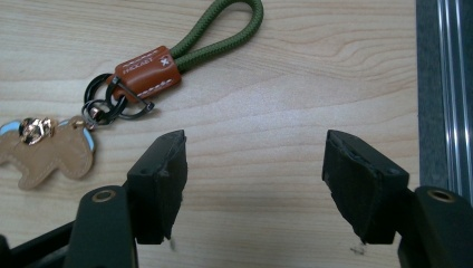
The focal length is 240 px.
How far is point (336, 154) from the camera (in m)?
0.088
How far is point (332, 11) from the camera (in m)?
0.160
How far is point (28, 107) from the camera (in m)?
0.142
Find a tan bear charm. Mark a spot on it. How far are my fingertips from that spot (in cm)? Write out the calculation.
Where the fingertips would meet: pixel (255, 147), depth ≈ 11.2 cm
Tan bear charm: pixel (50, 153), depth ≈ 13.6 cm
Forward = object depth - fingertip depth = 13.6 - 11.2 = 2.4 cm
Right of the fingertips ≈ -11.3 cm
Down from the fingertips ≈ 0.5 cm
Distance = √(forward² + right² + down²) = √(2.4² + (-11.3)² + 0.5²) = 11.6 cm
